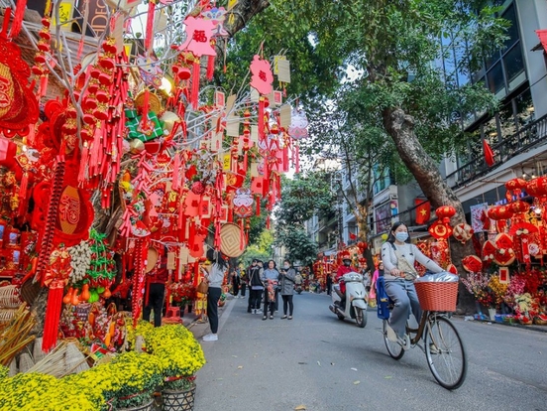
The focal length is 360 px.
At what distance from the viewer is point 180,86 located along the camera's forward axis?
4.92 metres

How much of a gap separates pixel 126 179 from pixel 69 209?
3.02 feet

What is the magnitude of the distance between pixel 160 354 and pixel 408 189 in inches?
923

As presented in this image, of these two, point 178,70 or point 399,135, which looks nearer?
point 178,70

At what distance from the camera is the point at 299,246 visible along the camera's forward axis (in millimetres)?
36578

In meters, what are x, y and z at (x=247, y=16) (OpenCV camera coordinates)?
(-0.44, -3.17, 6.05)

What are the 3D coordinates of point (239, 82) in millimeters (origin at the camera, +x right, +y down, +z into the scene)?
(-999, -3582, 10533)

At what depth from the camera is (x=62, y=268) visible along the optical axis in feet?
12.2

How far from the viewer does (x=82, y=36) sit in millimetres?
3453

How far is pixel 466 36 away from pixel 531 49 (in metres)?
2.59

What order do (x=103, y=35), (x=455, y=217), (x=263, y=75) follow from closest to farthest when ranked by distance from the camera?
(x=103, y=35)
(x=263, y=75)
(x=455, y=217)

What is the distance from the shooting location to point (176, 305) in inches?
445

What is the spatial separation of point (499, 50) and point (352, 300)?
11972 mm

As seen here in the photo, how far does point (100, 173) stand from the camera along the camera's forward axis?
3.39m

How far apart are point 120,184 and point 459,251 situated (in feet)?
34.5

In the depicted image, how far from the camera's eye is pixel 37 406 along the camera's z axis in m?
2.04

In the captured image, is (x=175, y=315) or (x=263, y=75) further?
(x=175, y=315)

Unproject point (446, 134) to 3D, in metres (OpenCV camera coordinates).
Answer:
(6.53, -2.68, 13.63)

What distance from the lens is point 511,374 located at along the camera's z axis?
454 cm

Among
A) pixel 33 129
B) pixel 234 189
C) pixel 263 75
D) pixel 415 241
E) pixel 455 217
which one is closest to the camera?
pixel 33 129

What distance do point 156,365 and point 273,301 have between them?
26.1 ft

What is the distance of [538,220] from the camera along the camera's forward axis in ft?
35.3

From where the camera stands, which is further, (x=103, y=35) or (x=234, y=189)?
(x=234, y=189)
